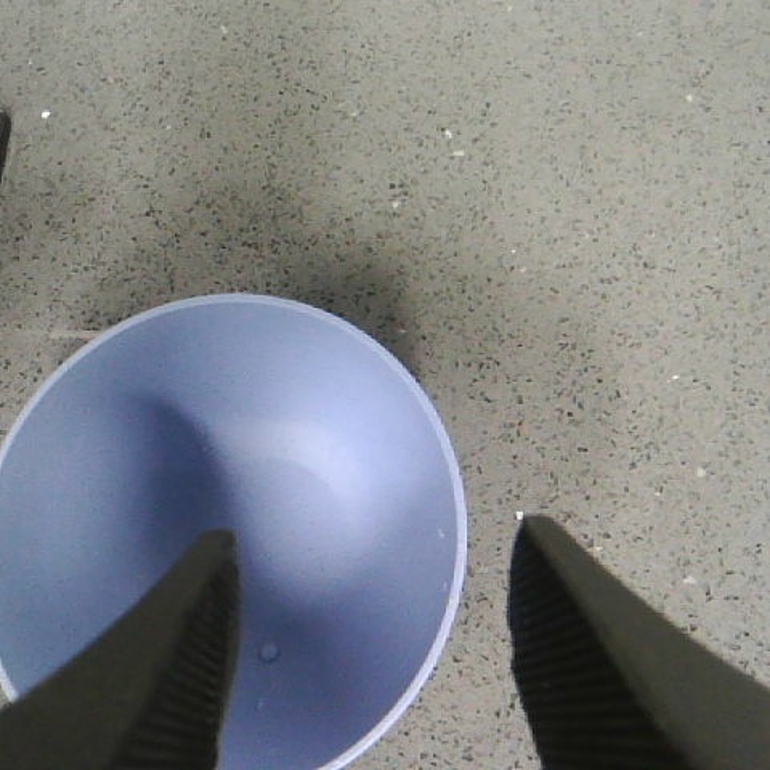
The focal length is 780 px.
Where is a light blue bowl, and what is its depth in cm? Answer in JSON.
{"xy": [249, 416], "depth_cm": 29.7}
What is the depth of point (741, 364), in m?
0.312
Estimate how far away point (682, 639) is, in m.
0.082
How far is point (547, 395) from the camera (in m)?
0.314
